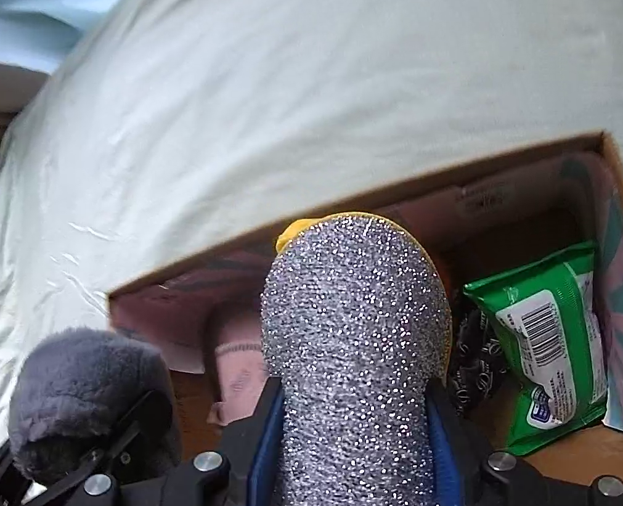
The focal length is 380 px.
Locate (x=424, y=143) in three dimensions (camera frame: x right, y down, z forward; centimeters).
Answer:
(7.4, -7.4, 24.0)

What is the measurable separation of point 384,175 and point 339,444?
0.652 ft

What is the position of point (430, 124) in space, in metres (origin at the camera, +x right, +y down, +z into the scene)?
(0.078, -0.089, 0.239)

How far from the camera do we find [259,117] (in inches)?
12.37

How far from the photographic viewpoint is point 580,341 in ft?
0.455

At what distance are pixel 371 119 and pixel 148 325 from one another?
0.223 meters

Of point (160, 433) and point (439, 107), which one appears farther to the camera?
point (439, 107)

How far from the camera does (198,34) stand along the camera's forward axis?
0.381 meters

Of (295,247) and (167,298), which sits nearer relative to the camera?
(295,247)

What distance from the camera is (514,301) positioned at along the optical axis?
0.146 meters

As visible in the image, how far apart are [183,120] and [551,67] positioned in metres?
0.340

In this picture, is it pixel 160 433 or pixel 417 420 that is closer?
pixel 417 420

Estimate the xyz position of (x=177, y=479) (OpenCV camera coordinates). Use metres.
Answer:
(-0.031, 0.048, 0.068)

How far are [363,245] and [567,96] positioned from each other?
19.3 centimetres

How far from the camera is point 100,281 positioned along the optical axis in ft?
1.388

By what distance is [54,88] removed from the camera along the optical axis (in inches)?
25.61

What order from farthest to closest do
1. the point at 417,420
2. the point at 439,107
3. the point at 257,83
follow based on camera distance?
1. the point at 257,83
2. the point at 439,107
3. the point at 417,420

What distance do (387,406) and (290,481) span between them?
0.033 m

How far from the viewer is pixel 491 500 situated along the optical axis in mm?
61

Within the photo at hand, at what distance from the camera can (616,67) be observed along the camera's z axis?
0.171 metres

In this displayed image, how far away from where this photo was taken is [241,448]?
3.23 inches

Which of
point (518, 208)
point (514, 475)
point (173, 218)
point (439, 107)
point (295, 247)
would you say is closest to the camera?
point (514, 475)

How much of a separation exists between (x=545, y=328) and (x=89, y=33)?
884 millimetres
